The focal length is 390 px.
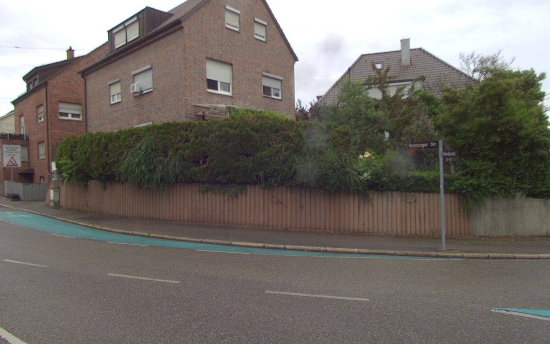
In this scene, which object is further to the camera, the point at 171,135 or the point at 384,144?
the point at 384,144

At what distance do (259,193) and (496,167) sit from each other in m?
8.66

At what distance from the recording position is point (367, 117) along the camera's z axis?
632 inches

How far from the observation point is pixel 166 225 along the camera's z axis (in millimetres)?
14939

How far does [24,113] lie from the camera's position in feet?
106

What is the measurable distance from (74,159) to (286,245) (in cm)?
1290

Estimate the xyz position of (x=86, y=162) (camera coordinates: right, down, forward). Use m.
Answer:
(-8.81, -0.45, 17.41)

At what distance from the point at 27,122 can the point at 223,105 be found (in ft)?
72.9

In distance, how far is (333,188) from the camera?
1428 centimetres

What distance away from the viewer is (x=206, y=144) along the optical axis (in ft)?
48.1

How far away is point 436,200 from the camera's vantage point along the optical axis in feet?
48.9

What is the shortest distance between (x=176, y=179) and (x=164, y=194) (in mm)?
949

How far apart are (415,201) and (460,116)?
3257mm

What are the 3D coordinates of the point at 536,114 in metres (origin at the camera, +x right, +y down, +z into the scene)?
(9.16, -1.97, 14.69)

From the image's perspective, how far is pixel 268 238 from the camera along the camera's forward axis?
12304mm

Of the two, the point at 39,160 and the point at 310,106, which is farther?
the point at 39,160

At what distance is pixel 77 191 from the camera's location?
19429mm

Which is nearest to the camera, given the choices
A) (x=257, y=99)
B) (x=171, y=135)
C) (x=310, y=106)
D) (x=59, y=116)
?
(x=171, y=135)

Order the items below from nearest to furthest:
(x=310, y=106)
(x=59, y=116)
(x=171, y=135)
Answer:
(x=171, y=135) → (x=310, y=106) → (x=59, y=116)

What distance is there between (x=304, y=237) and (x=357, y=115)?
6.54 metres

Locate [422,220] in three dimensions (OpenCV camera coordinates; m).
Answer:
(5.35, 1.74, 14.78)

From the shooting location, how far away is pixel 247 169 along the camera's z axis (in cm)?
1436

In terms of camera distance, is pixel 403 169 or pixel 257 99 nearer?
pixel 403 169
